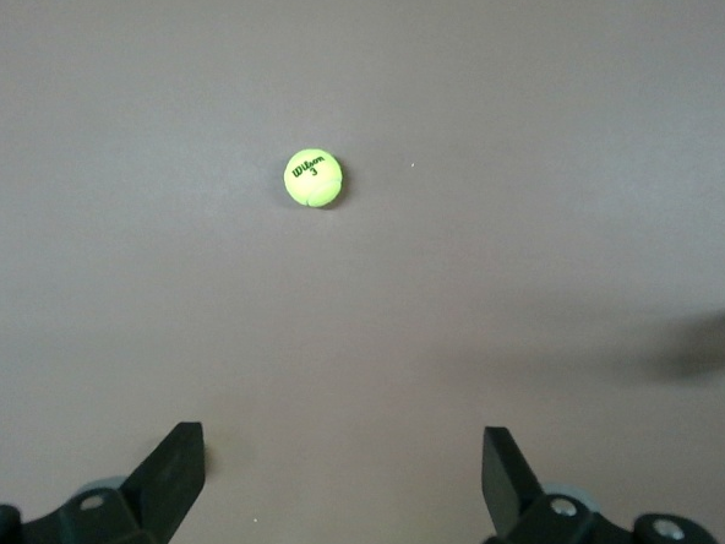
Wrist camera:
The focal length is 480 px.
<question>What's the depth of the spot at pixel (x=317, y=516) in this frame in mm?</question>
<answer>661</answer>
<question>Please tell me the depth of the spot at pixel (x=704, y=39) as seen from the camera. Measure in mm.</question>
<answer>557</answer>
<question>So how far is the spot at pixel (x=317, y=516) from the spot at pixel (x=330, y=444) in mm?</question>
<answer>109</answer>
<question>Given 400 millimetres, is the spot at pixel (x=174, y=77) nearer the camera than that?</question>
<answer>No</answer>
<question>Estimate the distance between the camera and the spot at pixel (x=283, y=82). Measure in mm.</question>
<answer>602</answer>
<question>How far off is the spot at pixel (x=347, y=311) from whoever took this picture in mm?</question>
<answer>627</answer>
